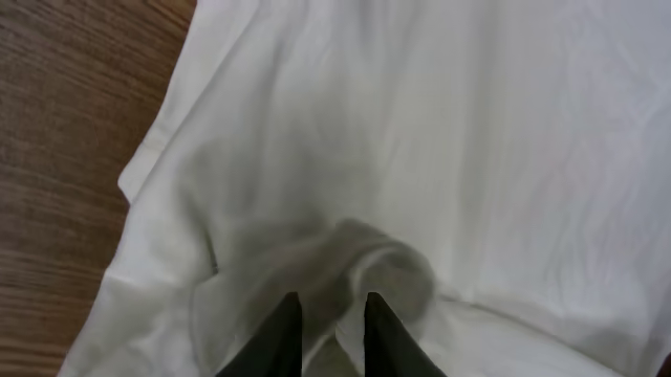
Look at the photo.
* **the white fabric located at (453, 120) above/below tool axis (wrist cam):** up 26 mm
* **left or right from the gripper to the white fabric located at (453, 120):** right
* **the white fabric located at (453, 120) forward offset from the gripper tips along the approach axis:** 106 mm
